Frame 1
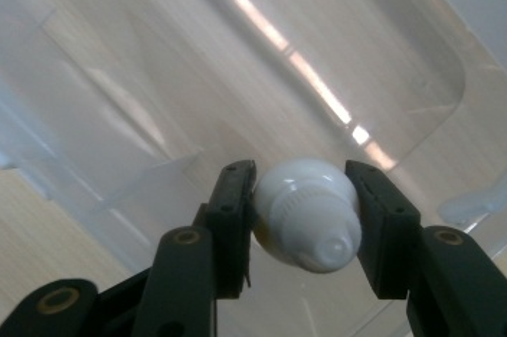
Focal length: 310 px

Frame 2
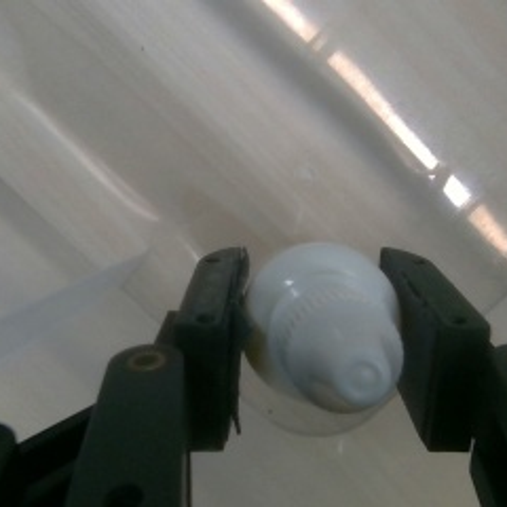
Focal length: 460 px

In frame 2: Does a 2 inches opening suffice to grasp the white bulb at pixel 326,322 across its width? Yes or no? yes
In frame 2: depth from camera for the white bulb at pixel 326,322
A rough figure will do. approx. 3 inches
